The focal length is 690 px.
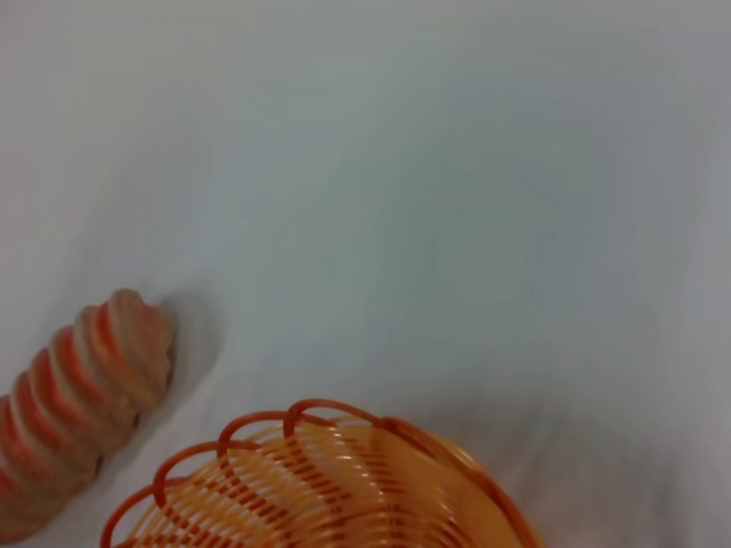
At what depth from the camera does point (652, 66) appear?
0.270 metres

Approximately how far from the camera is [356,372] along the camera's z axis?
0.293 meters

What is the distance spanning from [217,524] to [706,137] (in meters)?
0.229

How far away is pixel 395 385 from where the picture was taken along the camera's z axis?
28.1 centimetres

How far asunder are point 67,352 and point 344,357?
137mm

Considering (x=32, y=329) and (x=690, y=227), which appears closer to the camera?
(x=690, y=227)

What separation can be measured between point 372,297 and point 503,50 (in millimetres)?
125

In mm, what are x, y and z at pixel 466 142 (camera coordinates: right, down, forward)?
(41, -59, 305)

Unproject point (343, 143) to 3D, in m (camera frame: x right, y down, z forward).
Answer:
(-0.015, -0.066, 0.344)

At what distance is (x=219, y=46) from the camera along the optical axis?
427 mm

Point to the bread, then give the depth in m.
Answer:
(81, 394), 0.322 m

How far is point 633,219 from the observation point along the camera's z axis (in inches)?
9.97

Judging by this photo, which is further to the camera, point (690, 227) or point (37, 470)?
point (37, 470)

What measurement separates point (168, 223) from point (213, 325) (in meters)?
0.080

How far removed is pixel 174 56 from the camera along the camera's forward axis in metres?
0.449

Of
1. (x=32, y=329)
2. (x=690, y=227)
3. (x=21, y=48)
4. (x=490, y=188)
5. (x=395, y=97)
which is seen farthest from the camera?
(x=21, y=48)

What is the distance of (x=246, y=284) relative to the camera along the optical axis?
1.133 feet

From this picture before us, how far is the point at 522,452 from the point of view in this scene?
245mm
